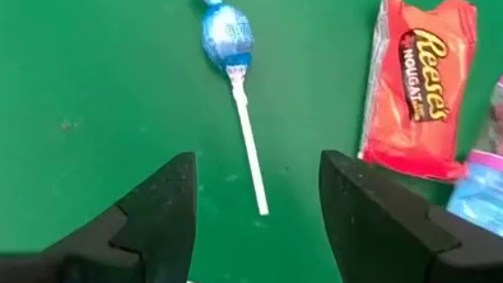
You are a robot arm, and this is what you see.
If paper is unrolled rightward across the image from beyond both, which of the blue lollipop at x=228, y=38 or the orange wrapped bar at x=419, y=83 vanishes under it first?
the blue lollipop
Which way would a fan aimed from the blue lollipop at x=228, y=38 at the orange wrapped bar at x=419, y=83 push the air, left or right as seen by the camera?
right
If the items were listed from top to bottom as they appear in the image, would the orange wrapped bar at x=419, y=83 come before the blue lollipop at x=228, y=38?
no
